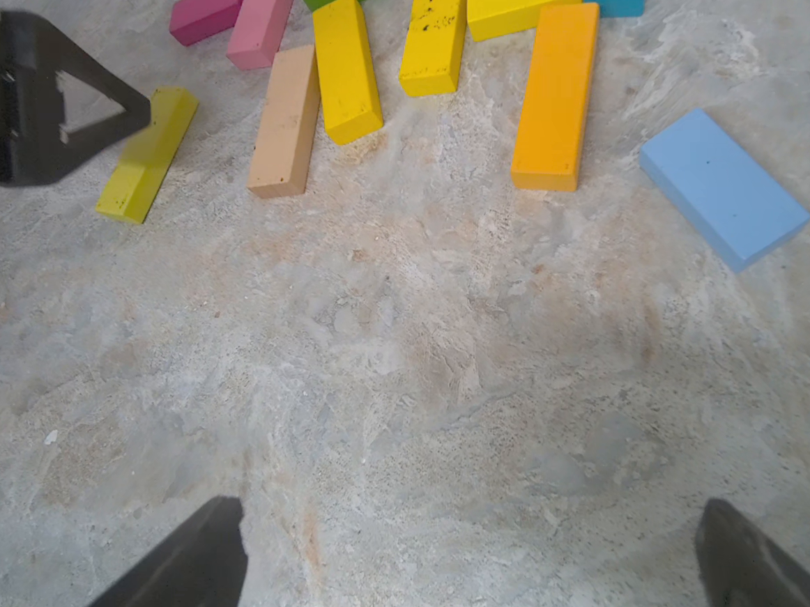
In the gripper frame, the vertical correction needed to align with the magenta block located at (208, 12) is 80mm up.
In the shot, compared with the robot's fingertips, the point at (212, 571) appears lower.
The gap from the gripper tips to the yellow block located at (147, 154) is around 314mm.
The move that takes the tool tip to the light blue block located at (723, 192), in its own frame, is 100mm to the right, 24mm up and 112mm forward.
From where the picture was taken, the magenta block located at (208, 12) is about 342mm away.
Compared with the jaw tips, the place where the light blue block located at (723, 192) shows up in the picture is higher.
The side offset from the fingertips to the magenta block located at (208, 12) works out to 190mm to the left.
